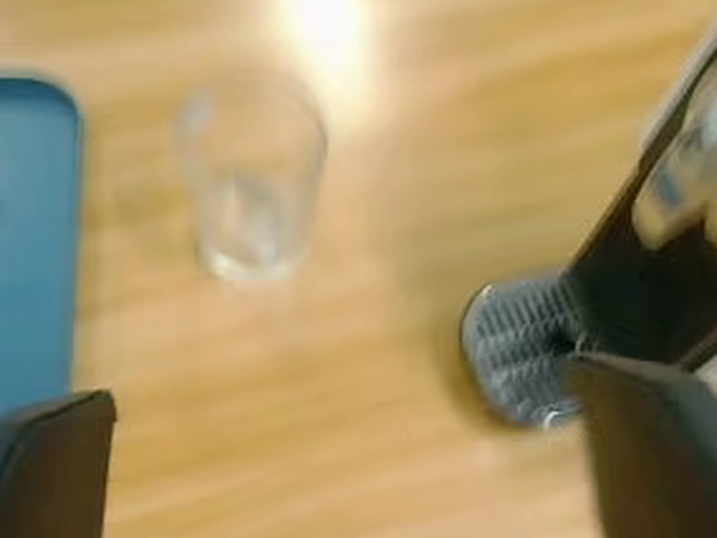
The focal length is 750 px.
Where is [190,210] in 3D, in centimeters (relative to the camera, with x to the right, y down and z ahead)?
(-9.8, -3.3, 45.3)

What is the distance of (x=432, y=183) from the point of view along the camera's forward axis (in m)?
0.483

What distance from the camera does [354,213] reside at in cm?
46.5

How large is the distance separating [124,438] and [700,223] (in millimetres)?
284

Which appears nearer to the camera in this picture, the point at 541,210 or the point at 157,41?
the point at 541,210

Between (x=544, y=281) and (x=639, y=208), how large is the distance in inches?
3.18

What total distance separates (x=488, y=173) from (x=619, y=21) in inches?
6.45

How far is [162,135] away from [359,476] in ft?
0.790

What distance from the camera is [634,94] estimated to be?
1.765ft

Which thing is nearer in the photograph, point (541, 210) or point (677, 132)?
point (677, 132)

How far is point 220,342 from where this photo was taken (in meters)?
0.412

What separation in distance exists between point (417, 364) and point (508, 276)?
0.266 ft

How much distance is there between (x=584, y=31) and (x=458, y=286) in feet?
0.726

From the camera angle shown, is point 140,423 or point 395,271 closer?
point 140,423

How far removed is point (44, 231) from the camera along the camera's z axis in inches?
16.96

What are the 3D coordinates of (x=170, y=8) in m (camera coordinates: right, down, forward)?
(-0.121, -0.162, 0.529)

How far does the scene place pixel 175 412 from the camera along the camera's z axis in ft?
1.269

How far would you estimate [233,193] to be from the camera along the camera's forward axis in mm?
451

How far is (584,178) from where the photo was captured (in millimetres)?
498

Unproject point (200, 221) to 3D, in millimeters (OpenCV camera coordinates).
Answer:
(-84, -25, 412)

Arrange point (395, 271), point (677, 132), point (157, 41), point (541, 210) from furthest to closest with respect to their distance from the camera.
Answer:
1. point (157, 41)
2. point (541, 210)
3. point (395, 271)
4. point (677, 132)

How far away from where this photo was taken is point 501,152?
50.1cm

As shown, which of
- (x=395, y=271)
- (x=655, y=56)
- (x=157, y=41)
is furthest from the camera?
(x=655, y=56)
